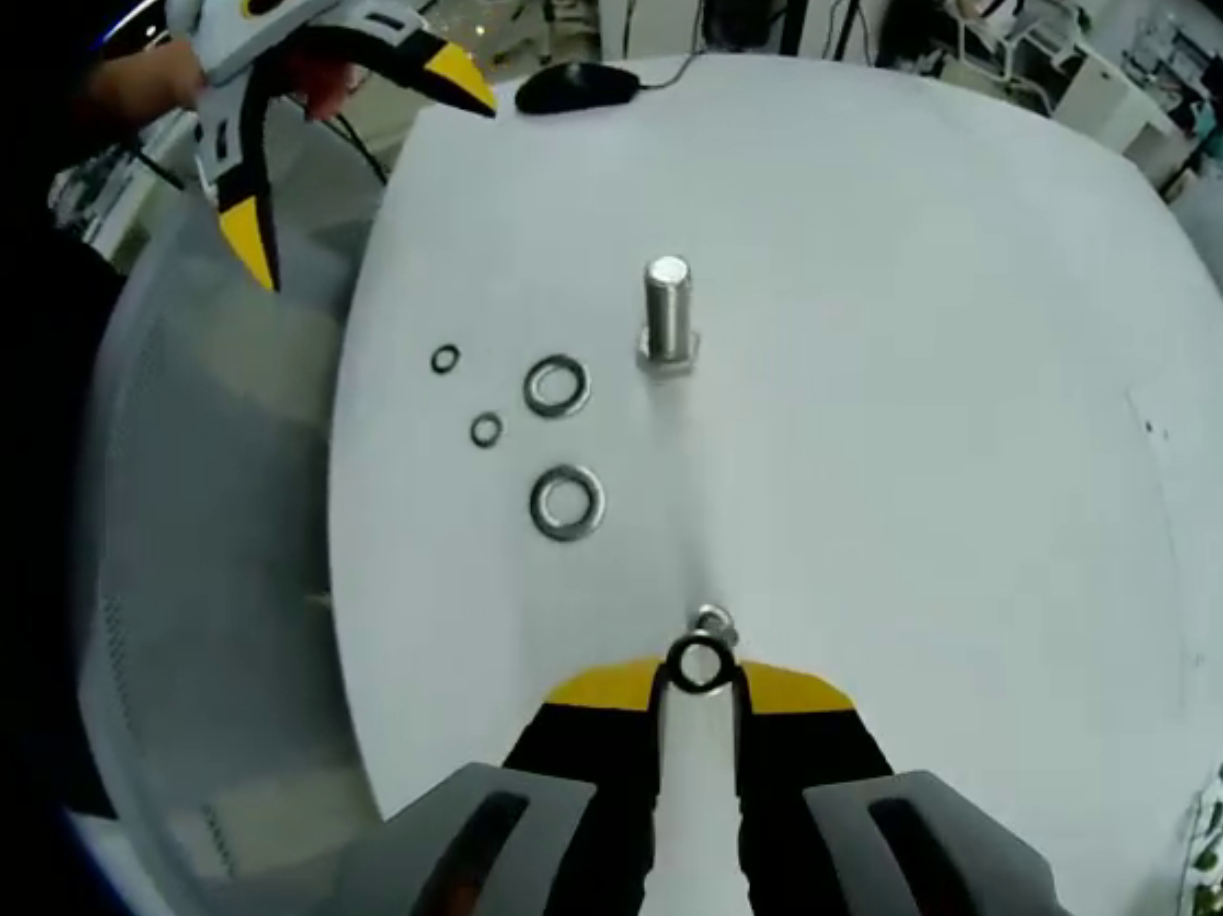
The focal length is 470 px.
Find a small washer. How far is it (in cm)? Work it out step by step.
Location: (564, 474)
Edges: (567, 465), (567, 540)
Size in the image = 540 − 465 = 75 px
True size ≈ 3.5 cm
Distance = focal length × true size ÷ size in the image = 470 × 3.5 ÷ 75 = 21.9 cm
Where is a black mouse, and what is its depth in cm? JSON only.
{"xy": [568, 86], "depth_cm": 29.7}
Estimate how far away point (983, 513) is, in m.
0.214
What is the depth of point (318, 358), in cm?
24.0
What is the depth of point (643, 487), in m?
0.216
